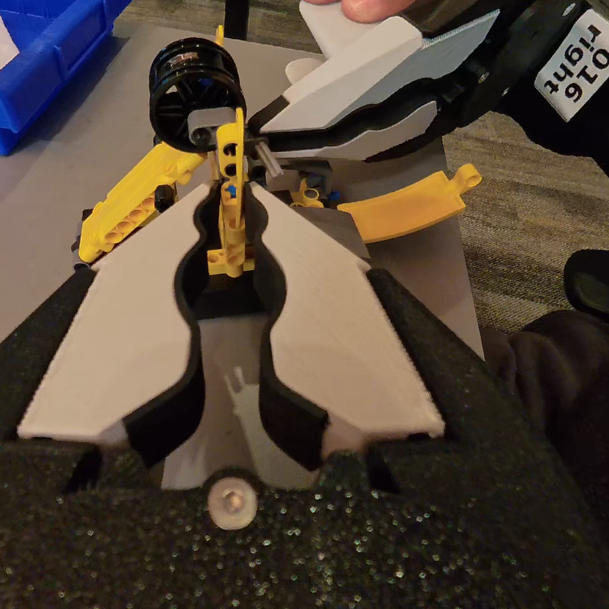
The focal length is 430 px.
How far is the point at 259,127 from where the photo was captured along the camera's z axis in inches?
5.63

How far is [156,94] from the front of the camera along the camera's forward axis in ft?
0.389

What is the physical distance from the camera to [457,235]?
26.9 cm

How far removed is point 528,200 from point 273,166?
5.170 ft

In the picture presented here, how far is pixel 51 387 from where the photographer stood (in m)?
0.067

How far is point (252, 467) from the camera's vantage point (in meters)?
0.177

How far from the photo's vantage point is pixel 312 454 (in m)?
0.078

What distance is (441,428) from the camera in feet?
0.241

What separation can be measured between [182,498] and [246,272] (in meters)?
0.131

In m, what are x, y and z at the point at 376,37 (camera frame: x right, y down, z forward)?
(0.025, -0.095, 0.143)

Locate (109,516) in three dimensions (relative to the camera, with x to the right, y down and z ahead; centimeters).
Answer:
(-2.4, 2.4, 5.3)

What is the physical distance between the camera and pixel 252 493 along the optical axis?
5.9 cm

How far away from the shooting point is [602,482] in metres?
0.273

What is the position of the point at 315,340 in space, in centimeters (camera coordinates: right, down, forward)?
(0.1, 0.5, 8.2)
